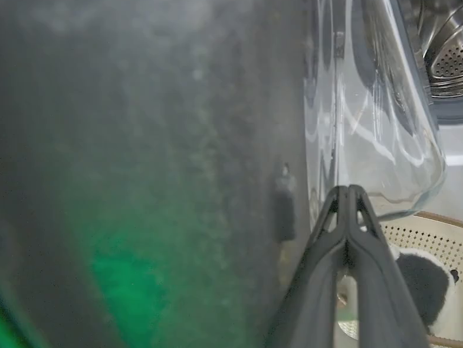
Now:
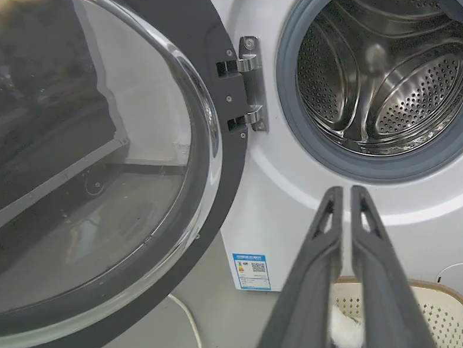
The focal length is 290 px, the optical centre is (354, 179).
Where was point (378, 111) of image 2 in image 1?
[437, 52]
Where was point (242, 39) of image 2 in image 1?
out of view
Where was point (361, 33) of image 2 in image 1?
out of view
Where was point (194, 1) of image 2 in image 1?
out of view
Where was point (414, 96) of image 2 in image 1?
out of view
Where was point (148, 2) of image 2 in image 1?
out of view
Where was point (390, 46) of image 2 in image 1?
out of view
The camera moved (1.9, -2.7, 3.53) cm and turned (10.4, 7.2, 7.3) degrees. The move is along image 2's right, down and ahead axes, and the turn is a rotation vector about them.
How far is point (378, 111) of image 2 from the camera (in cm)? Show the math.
In image 1: (437, 52)
Lens distortion: small
With the camera's turn undone = (437, 52) rotated by (-10.4, -7.2, -7.3) degrees = (383, 106)
Shift in x = 383 - 378 = 5 px, too small to triangulate
Estimated depth ≈ 82.9 cm
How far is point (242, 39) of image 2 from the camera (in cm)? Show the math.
In image 1: out of view, so can't triangulate
Estimated depth ≈ 40.7 cm
